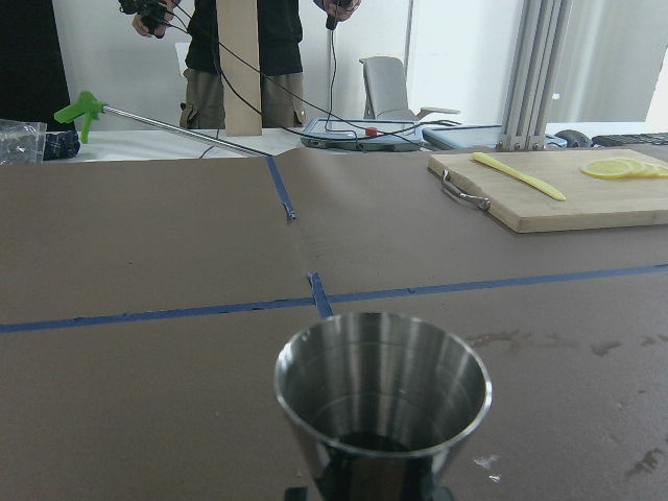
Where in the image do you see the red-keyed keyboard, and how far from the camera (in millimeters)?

no red-keyed keyboard in this image

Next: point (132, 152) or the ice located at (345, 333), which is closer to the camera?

no ice in view

